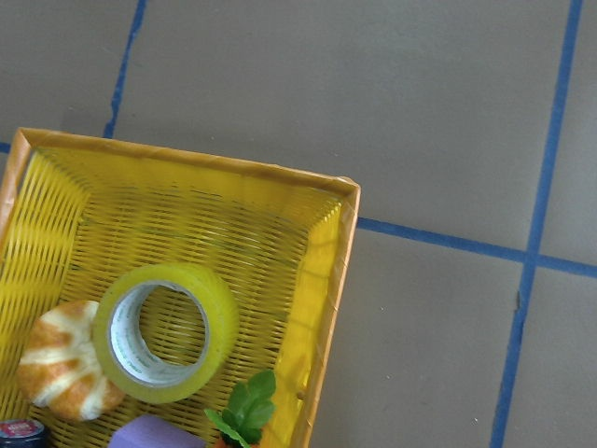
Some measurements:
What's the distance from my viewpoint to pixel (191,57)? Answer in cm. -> Around 42.2 cm
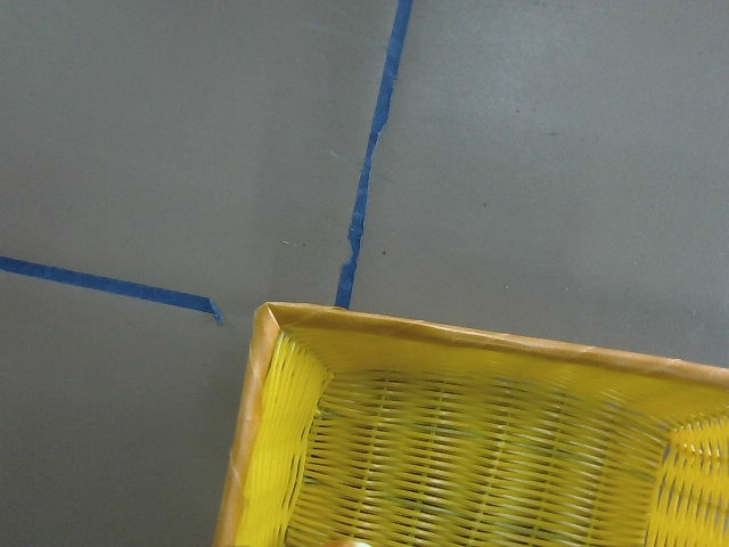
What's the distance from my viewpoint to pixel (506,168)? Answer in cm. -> Around 35.5 cm
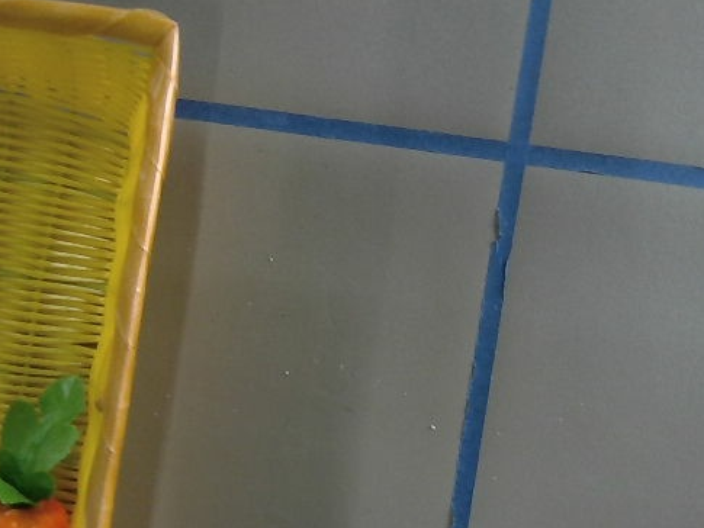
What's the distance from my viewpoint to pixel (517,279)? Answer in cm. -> Around 33.2 cm
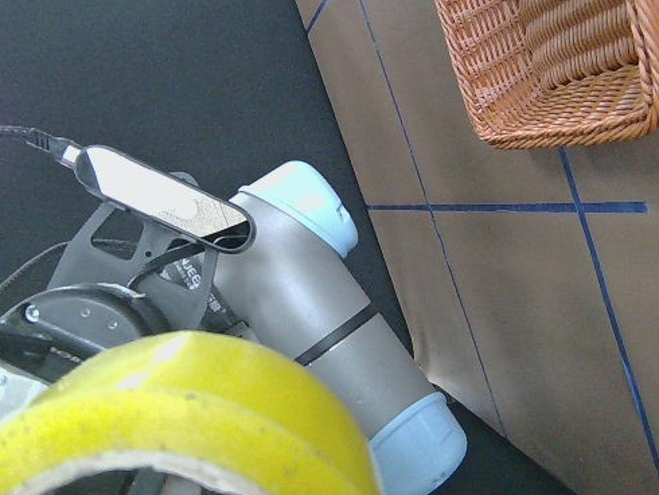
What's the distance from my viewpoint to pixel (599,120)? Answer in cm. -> Around 42.8 cm
